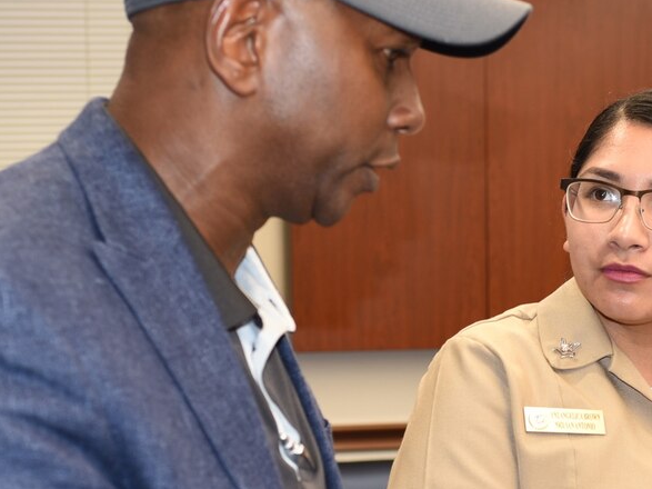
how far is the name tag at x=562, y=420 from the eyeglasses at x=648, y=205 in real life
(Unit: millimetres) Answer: Roughly 225 mm.
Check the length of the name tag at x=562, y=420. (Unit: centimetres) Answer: Roughly 6.7 cm.
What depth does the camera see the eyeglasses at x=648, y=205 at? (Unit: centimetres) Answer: Roughly 175.6 cm.
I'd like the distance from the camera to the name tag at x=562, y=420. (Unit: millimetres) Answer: Roughly 1678 mm.
